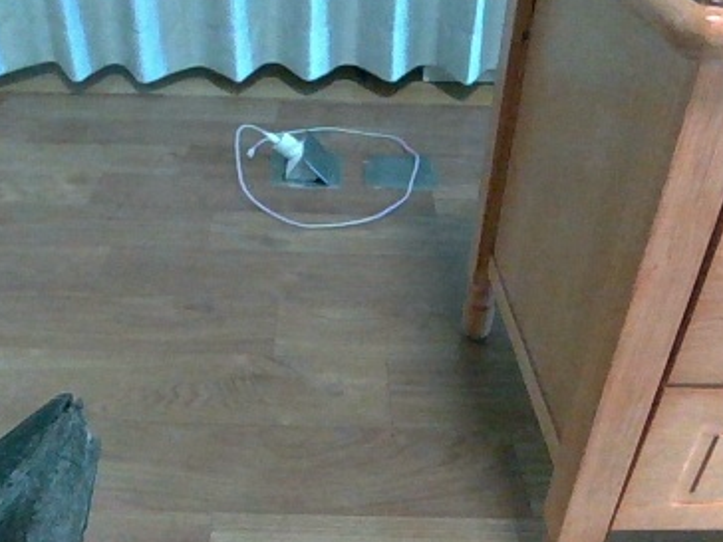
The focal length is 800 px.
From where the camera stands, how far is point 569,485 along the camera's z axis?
59.0cm

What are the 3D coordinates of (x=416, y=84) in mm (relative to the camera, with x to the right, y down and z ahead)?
(112, -387, 1644)

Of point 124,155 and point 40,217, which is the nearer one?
point 40,217

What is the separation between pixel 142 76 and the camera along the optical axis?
1.492 m

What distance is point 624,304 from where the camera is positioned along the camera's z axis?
0.484 metres

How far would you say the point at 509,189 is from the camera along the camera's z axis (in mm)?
811

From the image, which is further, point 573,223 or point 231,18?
point 231,18

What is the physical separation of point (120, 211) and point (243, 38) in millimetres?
489

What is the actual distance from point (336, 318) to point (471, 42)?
765mm

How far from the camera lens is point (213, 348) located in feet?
3.063

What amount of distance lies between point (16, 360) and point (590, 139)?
2.242 feet

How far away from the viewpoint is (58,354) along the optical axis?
90.7cm

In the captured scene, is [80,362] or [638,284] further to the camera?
[80,362]

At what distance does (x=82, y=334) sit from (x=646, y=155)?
71.1 centimetres

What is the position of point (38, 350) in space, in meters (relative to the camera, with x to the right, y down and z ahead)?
(-0.377, 0.093, 0.911)

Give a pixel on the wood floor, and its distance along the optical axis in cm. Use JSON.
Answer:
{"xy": [98, 296], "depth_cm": 100.0}

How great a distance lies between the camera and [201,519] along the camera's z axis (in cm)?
73.2

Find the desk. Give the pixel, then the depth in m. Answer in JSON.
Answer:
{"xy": [592, 179], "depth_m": 0.541}

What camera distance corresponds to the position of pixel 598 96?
0.525 metres
